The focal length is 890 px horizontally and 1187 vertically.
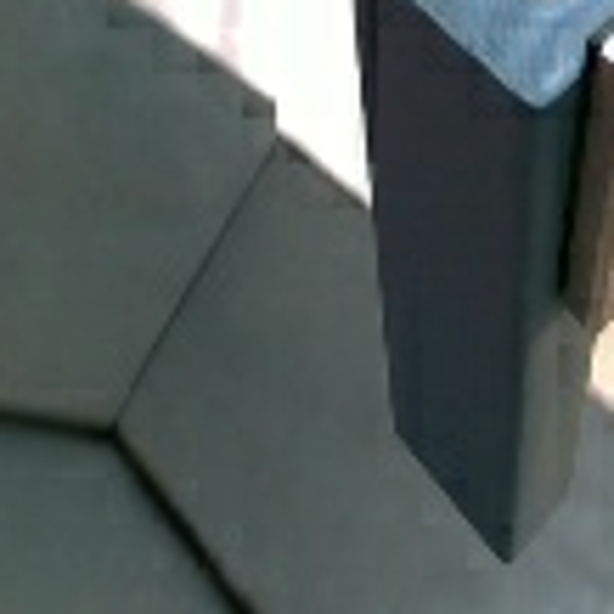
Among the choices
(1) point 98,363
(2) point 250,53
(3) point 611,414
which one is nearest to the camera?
(3) point 611,414

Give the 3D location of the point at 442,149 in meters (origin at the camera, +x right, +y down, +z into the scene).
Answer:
(0.020, -0.018, 0.132)

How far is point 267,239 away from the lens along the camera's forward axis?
0.573 m

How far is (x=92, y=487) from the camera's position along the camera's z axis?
1.494 ft

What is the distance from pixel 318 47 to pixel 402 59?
672mm

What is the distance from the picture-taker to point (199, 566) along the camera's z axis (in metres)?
0.446

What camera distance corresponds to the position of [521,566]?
40.8cm

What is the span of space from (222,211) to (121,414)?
0.434 ft

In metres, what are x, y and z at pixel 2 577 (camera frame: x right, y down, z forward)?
(-0.116, 0.079, 0.360)

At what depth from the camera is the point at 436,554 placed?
0.419 m

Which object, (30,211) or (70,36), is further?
(70,36)

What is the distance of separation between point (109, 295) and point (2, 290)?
0.063 meters

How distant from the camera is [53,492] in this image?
1.412 feet

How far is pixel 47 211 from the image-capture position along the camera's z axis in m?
0.488

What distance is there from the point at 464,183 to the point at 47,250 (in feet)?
1.268

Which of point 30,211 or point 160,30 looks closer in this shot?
point 30,211

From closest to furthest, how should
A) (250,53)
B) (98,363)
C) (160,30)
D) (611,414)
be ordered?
(611,414) < (98,363) < (160,30) < (250,53)

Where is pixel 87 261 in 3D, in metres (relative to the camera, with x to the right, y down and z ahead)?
(-0.116, -0.018, 0.501)

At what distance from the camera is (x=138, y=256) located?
0.530 meters

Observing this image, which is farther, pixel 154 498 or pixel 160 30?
pixel 160 30

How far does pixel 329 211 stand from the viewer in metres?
0.581

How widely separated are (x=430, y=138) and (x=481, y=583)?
0.998 ft

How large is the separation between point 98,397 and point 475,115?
399 mm
